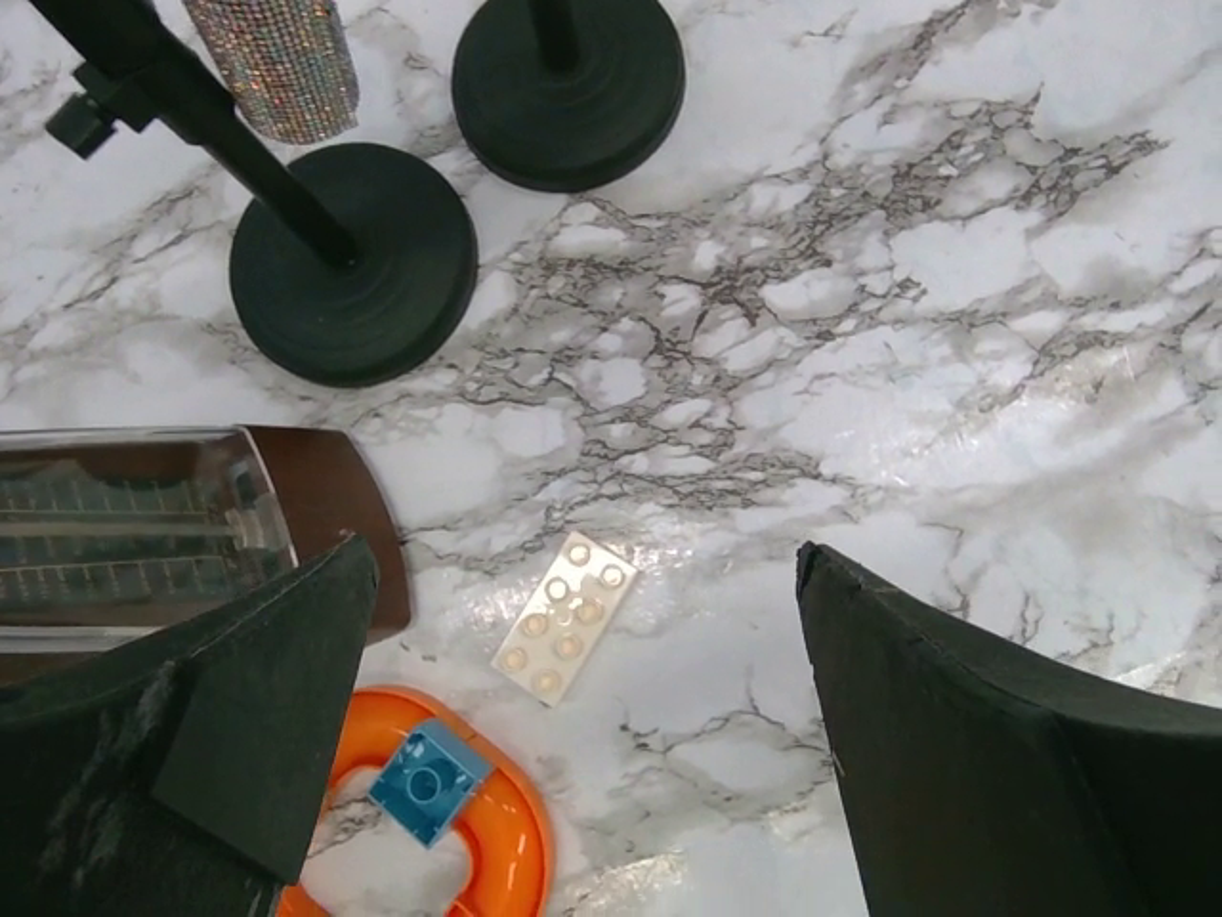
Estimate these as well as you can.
**Question:** the blue-and-white block seen at x=434, y=772 broader than 5.1 cm
Answer yes or no.
**Answer:** No

**Question:** How far does the camera sit from the blue-and-white block seen at x=434, y=772? (in cm) Reply in plain English.
**Answer:** The distance from the camera to the blue-and-white block seen at x=434, y=772 is 27.4 cm.

